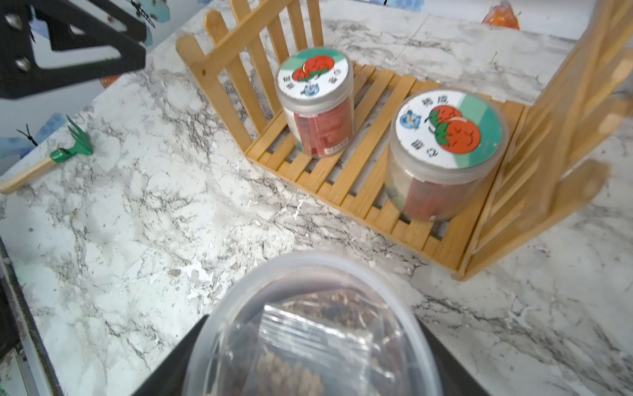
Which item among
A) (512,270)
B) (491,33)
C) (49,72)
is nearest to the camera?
(49,72)

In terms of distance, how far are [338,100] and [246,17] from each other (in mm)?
127

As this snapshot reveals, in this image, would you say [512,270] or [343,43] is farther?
[343,43]

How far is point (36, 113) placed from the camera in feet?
1.58

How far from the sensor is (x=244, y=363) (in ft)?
0.26

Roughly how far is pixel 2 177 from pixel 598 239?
0.86 metres

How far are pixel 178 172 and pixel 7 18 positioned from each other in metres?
0.27

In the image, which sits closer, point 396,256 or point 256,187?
point 396,256

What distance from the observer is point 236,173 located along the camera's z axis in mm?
354

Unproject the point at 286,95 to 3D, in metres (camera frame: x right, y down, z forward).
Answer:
(-0.032, -0.097, 0.250)

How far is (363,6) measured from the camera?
0.48m

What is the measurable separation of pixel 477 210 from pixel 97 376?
429 mm

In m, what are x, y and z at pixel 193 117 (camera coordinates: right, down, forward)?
(-0.214, -0.131, 0.420)

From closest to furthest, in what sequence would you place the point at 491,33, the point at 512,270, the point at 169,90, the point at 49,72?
the point at 49,72 < the point at 512,270 < the point at 491,33 < the point at 169,90

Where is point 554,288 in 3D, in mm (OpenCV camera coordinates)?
(212, 75, 244)

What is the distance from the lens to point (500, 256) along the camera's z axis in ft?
0.60

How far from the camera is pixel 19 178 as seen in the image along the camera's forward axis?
392mm

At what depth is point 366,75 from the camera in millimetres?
372

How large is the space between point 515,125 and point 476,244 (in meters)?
0.15

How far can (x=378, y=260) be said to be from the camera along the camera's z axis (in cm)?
27.4

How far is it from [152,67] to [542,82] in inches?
26.74

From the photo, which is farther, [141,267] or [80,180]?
[80,180]

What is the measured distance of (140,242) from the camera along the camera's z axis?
1.077 ft
